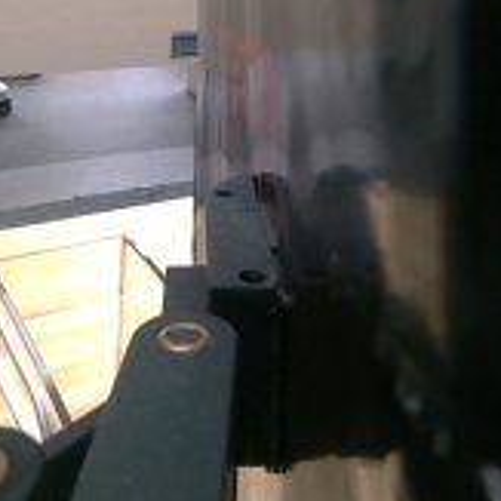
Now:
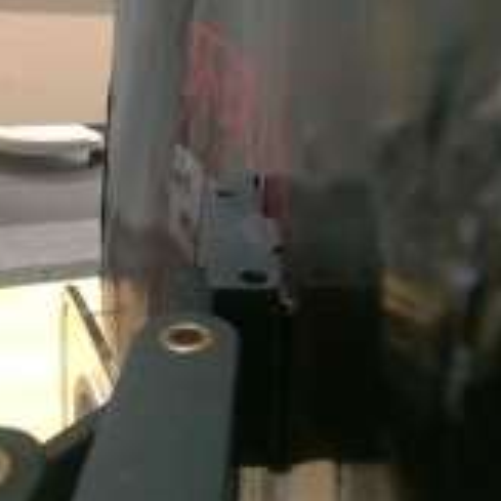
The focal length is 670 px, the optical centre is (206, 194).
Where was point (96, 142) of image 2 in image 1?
[2, 93]
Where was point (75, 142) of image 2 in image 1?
out of view
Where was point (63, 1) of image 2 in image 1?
out of view
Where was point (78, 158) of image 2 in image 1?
out of view
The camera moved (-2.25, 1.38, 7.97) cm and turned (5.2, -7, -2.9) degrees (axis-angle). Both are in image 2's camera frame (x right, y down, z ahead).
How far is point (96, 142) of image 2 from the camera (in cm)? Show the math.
In image 1: (2, 93)
Lens distortion: small
Corrected for the turn = (2, 93) rotated by (-5.2, 7, 2.9) degrees = (94, 149)
Shift in y = 149 - 142 = 7 px, too small to triangulate
Estimated depth ~ 200.7 cm
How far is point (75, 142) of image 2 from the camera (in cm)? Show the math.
In image 1: out of view, so can't triangulate
Estimated depth ~ 195.8 cm
